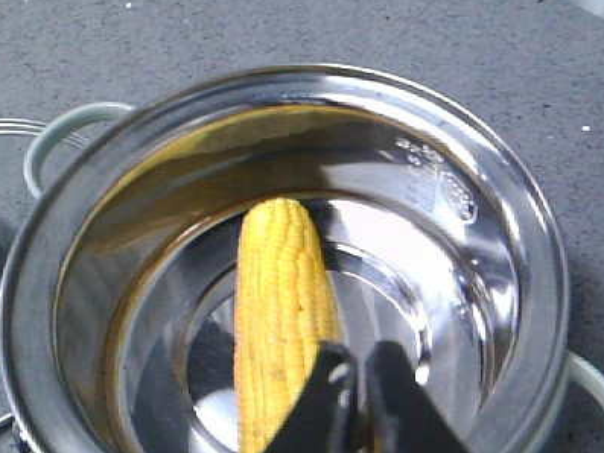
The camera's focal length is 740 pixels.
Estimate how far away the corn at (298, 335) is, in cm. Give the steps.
True size: about 4.8 cm
Edge pixels: (236, 335), (336, 335)
Size in the image = 336 - 236 = 100 px
Depth = focal length * true size / size in the image = 740 * 4.8 / 100 = 35.5 cm
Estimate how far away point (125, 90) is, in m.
0.568
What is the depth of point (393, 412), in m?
0.091
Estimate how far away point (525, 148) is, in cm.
52.6
